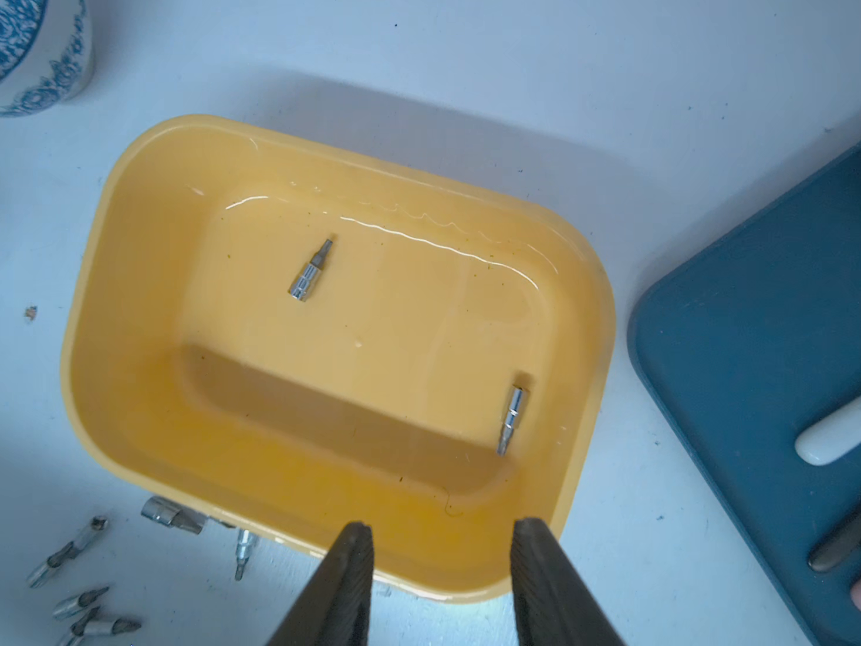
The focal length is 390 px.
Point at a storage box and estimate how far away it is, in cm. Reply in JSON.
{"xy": [114, 367], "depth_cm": 22.3}
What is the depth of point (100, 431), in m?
0.203
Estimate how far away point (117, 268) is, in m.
0.209
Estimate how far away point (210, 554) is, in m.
0.245
